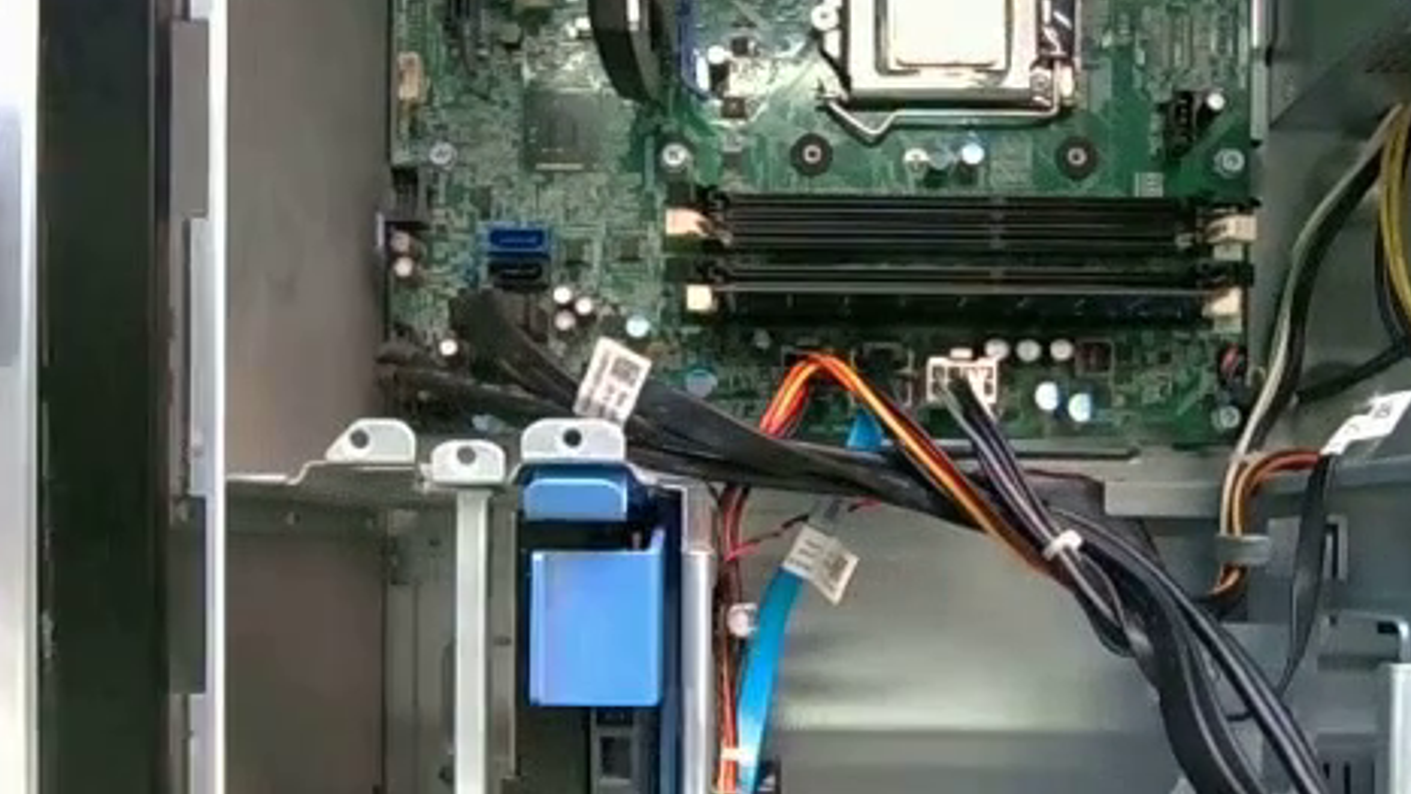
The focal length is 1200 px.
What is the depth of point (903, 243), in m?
0.332
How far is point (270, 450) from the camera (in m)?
0.258
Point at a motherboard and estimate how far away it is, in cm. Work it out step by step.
Location: (891, 104)
Edge pixels: (395, 140), (1252, 140)
Apparent size = 1252 - 395 = 857 px
Actual size: about 24.3 cm
Depth = focal length * actual size / apparent size = 1200 * 24.3 / 857 = 34.0 cm
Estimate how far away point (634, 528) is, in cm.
20.8
